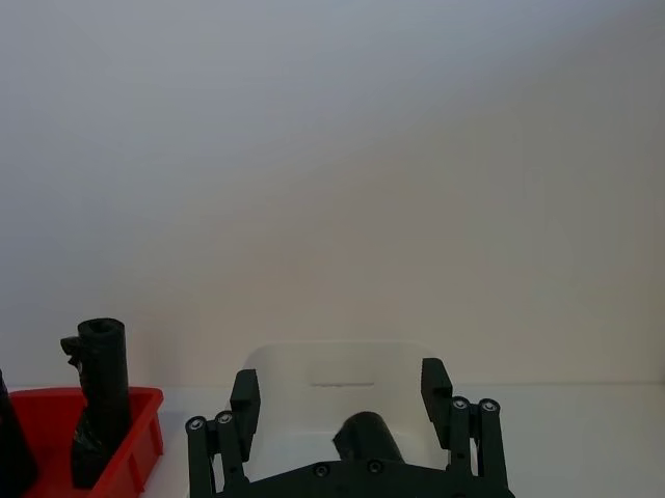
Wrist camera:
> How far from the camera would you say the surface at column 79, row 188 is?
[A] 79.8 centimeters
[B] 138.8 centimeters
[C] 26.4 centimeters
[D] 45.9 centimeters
[D] 45.9 centimeters
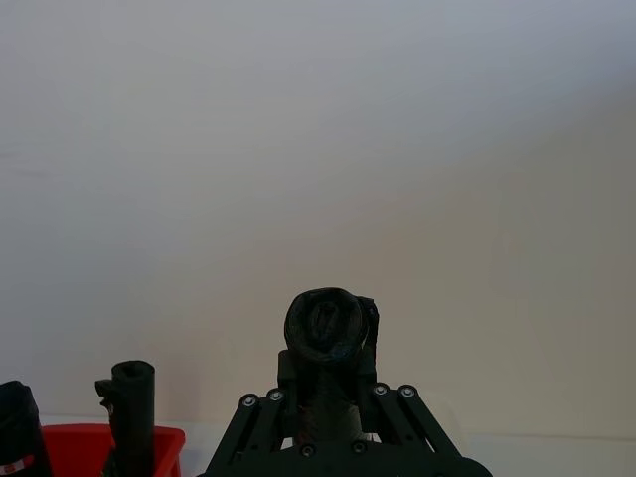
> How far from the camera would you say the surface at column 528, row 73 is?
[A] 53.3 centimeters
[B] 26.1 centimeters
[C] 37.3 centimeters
[C] 37.3 centimeters
